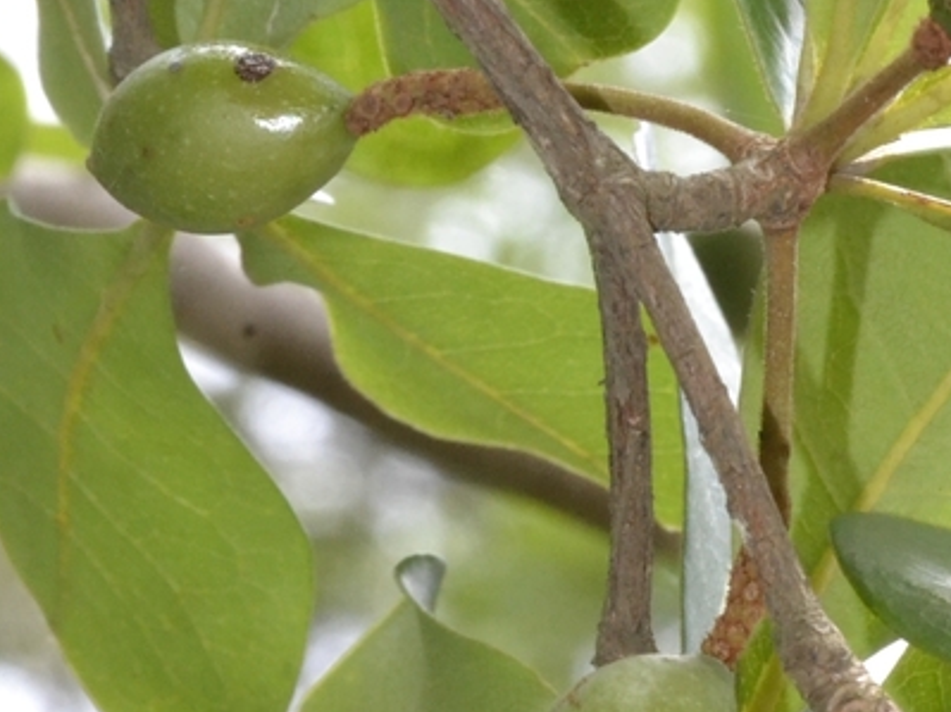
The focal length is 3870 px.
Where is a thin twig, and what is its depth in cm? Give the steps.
Location: (625, 470)
Edges: (606, 255), (630, 656)
Apparent span = √((630 - 606)² + (656 - 255)²) = 402 px
True span ≈ 3.3 cm
Depth = focal length · true span / apparent span = 3870 · 3.3 / 402 = 31.8 cm
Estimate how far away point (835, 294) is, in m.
0.390
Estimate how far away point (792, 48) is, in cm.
36.2
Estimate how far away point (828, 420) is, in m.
0.391
